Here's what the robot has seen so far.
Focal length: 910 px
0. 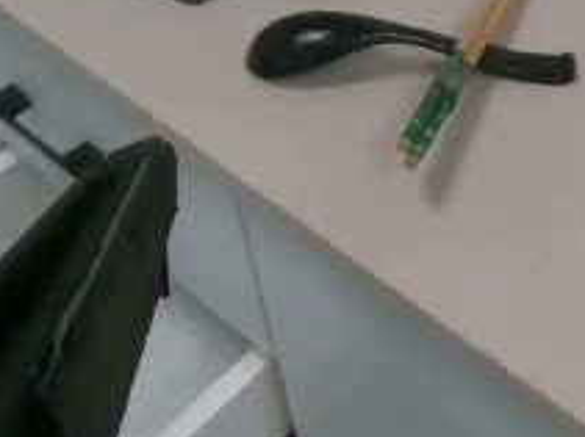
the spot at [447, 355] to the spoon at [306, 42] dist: 0.170 m.
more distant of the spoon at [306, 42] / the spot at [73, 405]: The spoon at [306, 42].
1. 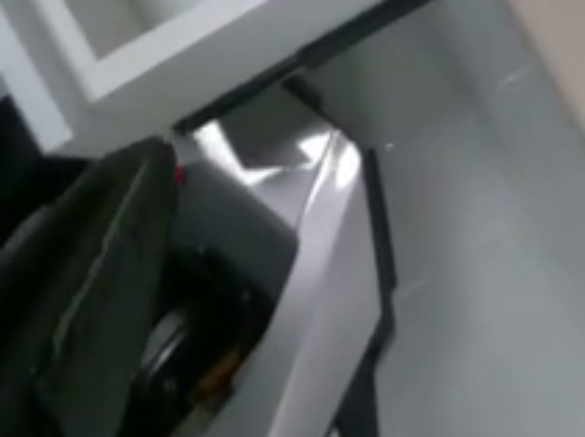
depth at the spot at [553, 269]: 0.969 m.
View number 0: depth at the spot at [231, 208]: 0.484 m.
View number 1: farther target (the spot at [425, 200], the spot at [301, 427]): The spot at [425, 200].
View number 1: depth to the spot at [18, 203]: 0.890 m.
